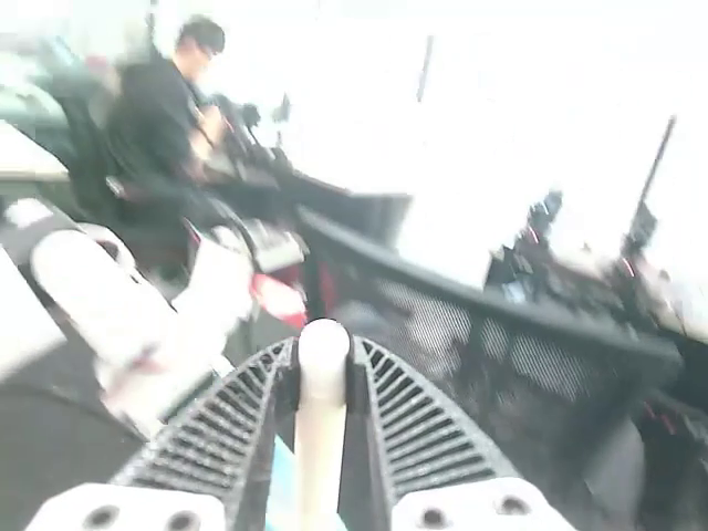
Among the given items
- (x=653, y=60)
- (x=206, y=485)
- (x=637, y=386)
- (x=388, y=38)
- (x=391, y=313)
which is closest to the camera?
(x=206, y=485)

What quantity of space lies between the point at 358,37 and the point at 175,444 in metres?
2.884

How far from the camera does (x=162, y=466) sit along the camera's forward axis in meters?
0.083

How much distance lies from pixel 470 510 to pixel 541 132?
2278 millimetres

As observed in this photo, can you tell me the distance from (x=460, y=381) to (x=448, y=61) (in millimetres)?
2167

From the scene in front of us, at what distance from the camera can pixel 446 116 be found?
8.066ft

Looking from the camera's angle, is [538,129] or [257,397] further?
[538,129]

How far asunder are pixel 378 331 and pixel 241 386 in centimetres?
63.1

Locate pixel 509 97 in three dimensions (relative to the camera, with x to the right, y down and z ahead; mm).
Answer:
(724, -734, 2249)

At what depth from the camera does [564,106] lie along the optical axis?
2.066 m

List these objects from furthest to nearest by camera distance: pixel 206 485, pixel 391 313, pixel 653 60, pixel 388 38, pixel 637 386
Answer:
pixel 388 38, pixel 653 60, pixel 391 313, pixel 637 386, pixel 206 485

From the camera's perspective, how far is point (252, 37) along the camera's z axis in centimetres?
286.4

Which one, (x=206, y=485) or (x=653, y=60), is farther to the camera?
(x=653, y=60)

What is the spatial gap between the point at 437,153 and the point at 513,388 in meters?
1.997

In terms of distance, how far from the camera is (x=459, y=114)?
241.5 centimetres

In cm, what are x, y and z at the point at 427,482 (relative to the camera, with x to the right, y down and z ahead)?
(1.3, 3.5, 8.0)

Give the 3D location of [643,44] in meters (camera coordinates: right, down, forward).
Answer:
(1.101, -0.809, 1.868)

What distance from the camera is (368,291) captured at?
716mm

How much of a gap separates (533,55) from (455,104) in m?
0.404

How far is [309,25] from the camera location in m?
2.795

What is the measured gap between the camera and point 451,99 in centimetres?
244.8

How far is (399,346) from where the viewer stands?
71.1 cm

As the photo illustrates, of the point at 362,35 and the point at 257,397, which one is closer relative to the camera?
the point at 257,397
